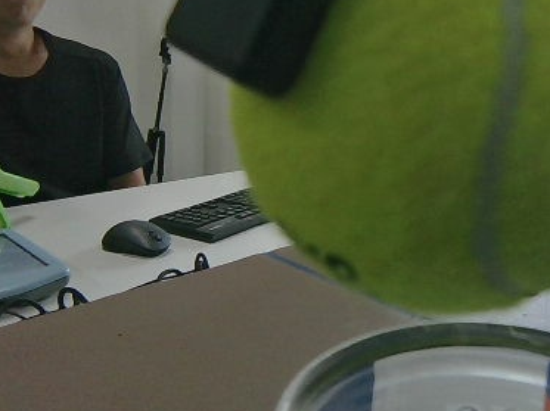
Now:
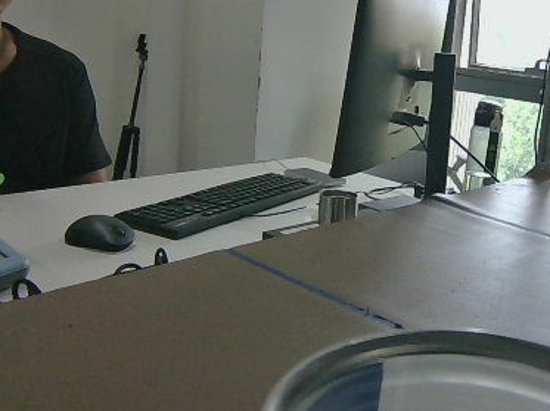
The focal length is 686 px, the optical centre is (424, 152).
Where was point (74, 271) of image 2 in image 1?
[115, 278]
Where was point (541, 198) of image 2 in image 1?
out of view
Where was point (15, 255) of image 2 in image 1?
[55, 263]
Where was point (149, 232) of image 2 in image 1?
[185, 236]
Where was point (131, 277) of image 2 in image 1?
[173, 283]
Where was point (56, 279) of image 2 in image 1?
[99, 286]
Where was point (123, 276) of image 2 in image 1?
[165, 282]
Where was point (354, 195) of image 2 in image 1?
hidden
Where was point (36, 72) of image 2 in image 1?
[69, 74]
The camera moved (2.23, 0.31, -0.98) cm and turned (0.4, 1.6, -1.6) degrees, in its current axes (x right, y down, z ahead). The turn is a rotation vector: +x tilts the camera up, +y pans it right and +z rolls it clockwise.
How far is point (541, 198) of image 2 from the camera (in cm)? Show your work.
Match in image 1: out of view, so can't triangulate
Estimated depth ≈ 121.6 cm
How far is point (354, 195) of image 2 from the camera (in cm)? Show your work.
Match in image 1: hidden, so can't triangulate
Estimated depth ≈ 102.6 cm
